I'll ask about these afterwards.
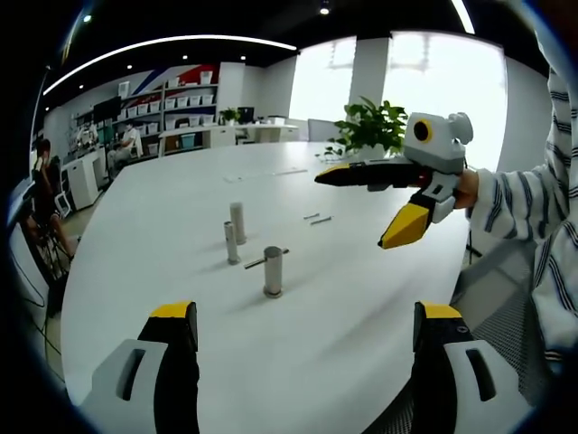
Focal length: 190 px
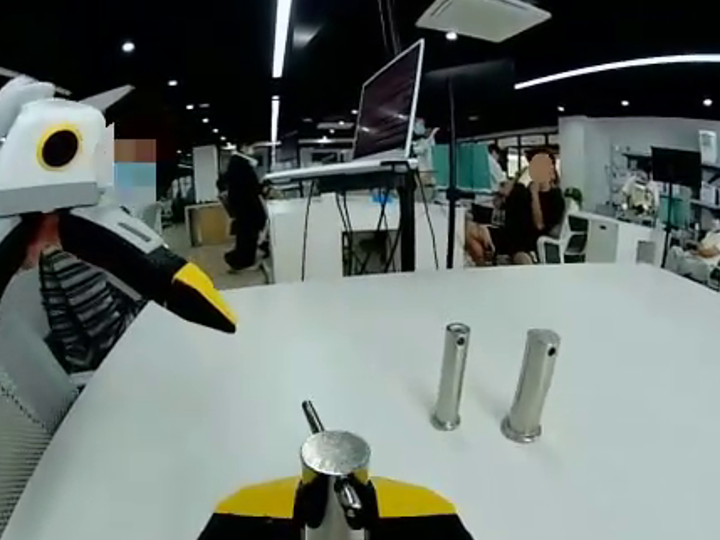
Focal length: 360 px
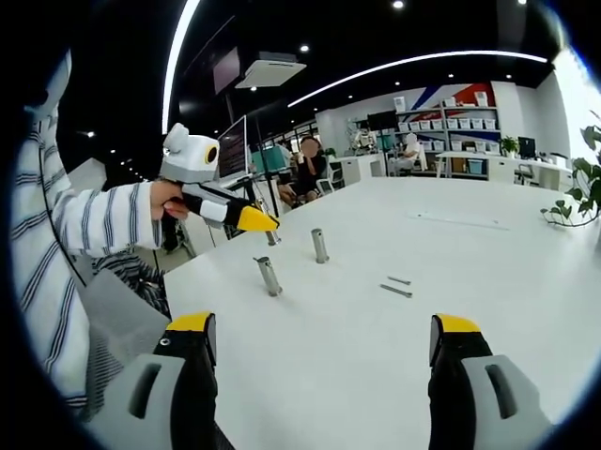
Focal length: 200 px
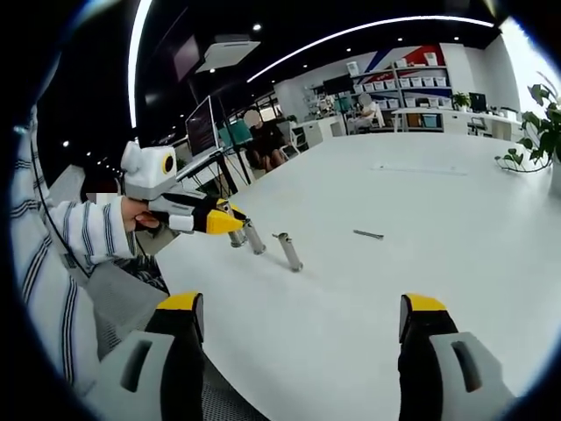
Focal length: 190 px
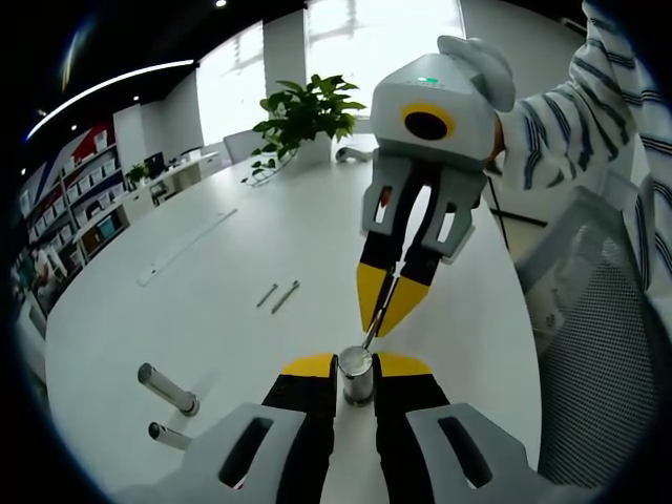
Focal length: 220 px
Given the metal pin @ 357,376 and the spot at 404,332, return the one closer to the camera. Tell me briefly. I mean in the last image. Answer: The metal pin @ 357,376, I think.
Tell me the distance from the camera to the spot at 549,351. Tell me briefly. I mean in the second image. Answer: Maybe 0.164 meters.
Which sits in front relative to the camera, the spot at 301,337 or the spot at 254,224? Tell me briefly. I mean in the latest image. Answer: The closer one is the spot at 301,337.
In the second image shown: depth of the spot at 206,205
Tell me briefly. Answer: It's about 4.877 meters away.
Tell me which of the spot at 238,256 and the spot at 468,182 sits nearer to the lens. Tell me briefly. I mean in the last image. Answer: The spot at 468,182 is nearer the lens.
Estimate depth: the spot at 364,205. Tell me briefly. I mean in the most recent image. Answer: The camera is 0.152 meters from the spot at 364,205.
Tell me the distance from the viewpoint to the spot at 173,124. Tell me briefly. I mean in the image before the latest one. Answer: 4.002 meters or so.
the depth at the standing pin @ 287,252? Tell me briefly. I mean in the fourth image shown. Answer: Looks like 0.245 meters.
